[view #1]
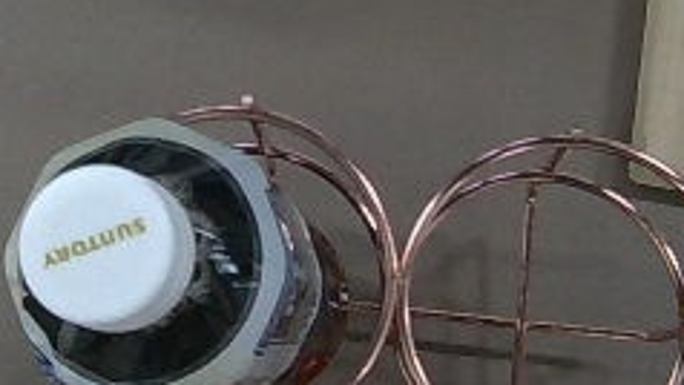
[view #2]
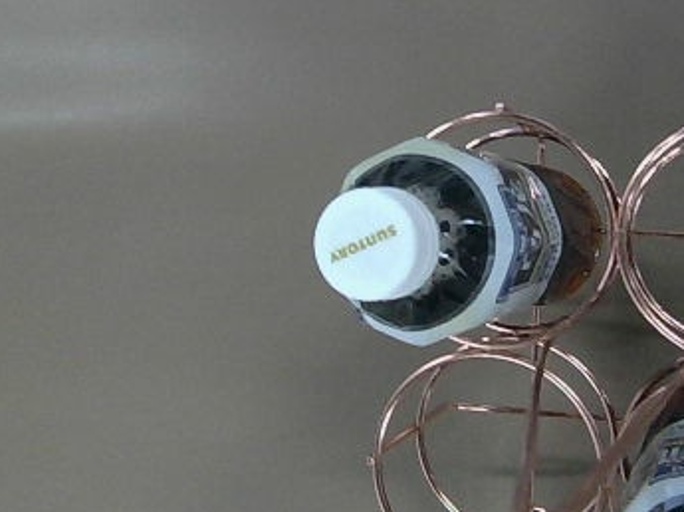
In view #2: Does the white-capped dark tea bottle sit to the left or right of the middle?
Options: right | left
right
